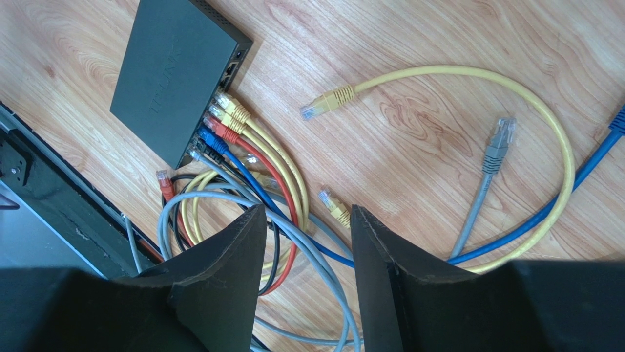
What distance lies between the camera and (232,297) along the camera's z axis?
0.287 feet

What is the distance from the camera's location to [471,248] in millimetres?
277

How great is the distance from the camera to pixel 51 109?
41.8cm

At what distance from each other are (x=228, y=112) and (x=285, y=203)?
10.6cm

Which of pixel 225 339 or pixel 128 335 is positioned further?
pixel 225 339

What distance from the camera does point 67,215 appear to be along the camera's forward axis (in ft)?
1.635

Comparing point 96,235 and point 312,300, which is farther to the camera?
point 96,235

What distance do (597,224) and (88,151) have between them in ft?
1.819

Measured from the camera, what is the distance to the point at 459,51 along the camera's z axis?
224 millimetres

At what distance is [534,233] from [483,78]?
0.123 meters

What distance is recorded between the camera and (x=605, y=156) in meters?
0.216

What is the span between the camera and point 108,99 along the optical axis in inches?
14.62

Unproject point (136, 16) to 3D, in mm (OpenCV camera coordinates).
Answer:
(-156, -143, 282)

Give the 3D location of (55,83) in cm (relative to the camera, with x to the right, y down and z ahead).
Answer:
(-32.0, -11.6, 39.5)

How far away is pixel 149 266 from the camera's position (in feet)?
1.557

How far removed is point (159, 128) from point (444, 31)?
0.901 feet

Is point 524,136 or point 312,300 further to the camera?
point 312,300
